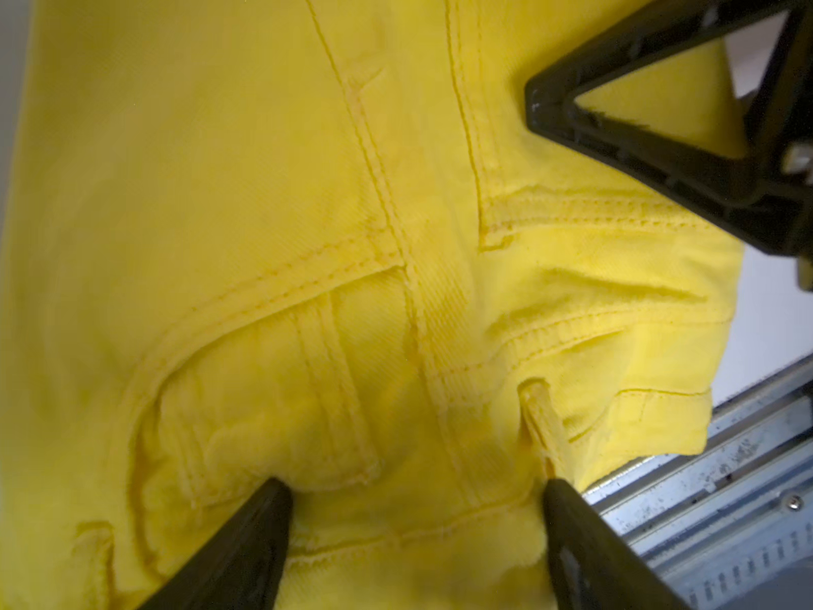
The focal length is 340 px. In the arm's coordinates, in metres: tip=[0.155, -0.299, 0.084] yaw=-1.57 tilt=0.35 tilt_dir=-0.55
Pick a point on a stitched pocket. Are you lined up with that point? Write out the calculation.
Stitched pocket: pixel (257, 407)
Where the gripper would land: (417, 496)
Error right in the image: about -0.042 m
Error up in the image: about 0.024 m
Image right, in the arm's axes = (cos(yaw), sin(yaw)) = (cos(-1.57), sin(-1.57)) = (0.001, -1.000)
Image up, in the arm's axes = (-sin(yaw), cos(yaw)) = (1.000, 0.001)
Move = error right * image right + error up * image up = -0.042 * (0.001, -1.000) + 0.024 * (1.000, 0.001) = (0.024, 0.042) m
Target = tip + move = (0.155, -0.299) + (0.024, 0.042) = (0.179, -0.257) m
Length of the move = sqrt(0.024^2 + 0.042^2) = 0.048 m
Lined up (within 0.02 m)? 0.048 >= 0.02, so no
